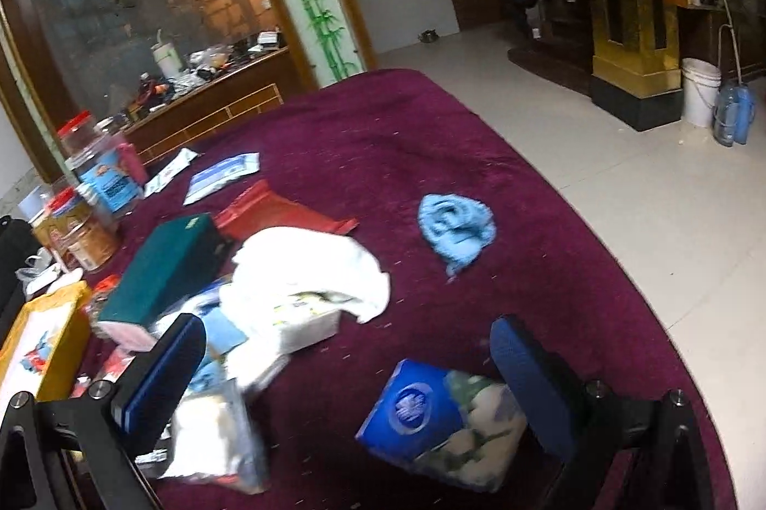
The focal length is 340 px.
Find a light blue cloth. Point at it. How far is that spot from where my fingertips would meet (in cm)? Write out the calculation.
Where the fingertips would meet: at (351, 309), depth ~ 12.9 cm
Light blue cloth: at (454, 225), depth ~ 21.9 cm
Forward = object depth - fingertip depth = 21.9 - 12.9 = 9.0 cm
Right of the fingertips ~ 6.9 cm
Down from the fingertips ~ -3.1 cm
Distance = sqrt(forward**2 + right**2 + down**2) = sqrt(9.0**2 + 6.9**2 + (-3.1)**2) = 11.8 cm
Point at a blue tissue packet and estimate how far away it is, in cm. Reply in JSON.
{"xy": [414, 406], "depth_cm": 14.5}
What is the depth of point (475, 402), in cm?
13.5
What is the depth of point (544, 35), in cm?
233.5
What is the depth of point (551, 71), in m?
2.093
